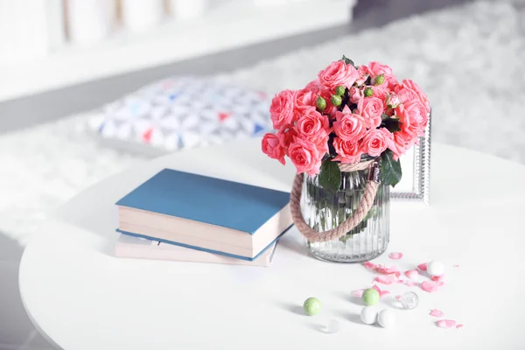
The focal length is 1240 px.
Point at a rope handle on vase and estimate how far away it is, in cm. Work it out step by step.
Pixel: (350, 220)
Edge pixels: (297, 227), (380, 178)
Size in the image = sqrt((380 - 297)^2 + (227 - 178)^2) = 96 px
Physical size: about 12.5 cm
Distance from the camera = focal length * physical size / size in the image = 1240 * 12.5 / 96 = 161.5 cm
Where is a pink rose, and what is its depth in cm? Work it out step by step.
Pixel: (283, 108)
Edge pixels: (277, 129), (287, 90)
Size in the image = sqrt((287 - 277)^2 + (129 - 90)^2) = 40 px
Physical size: about 5.1 cm
Distance from the camera = focal length * physical size / size in the image = 1240 * 5.1 / 40 = 158.1 cm
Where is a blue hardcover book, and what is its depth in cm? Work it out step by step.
Pixel: (206, 214)
Edge pixels: (116, 204), (291, 223)
Size in the image = sqrt((291 - 116)^2 + (223 - 204)^2) = 176 px
Physical size: about 23.6 cm
Distance from the camera = focal length * physical size / size in the image = 1240 * 23.6 / 176 = 166.3 cm
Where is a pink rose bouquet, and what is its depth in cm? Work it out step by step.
Pixel: (347, 121)
Edge pixels: (263, 138), (430, 107)
Size in the image = sqrt((430 - 263)^2 + (138 - 107)^2) = 170 px
Physical size: about 21.5 cm
Distance from the camera = focal length * physical size / size in the image = 1240 * 21.5 / 170 = 156.8 cm
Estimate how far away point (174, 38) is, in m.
3.933
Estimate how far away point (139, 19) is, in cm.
383.9
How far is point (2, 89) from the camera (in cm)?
352.8
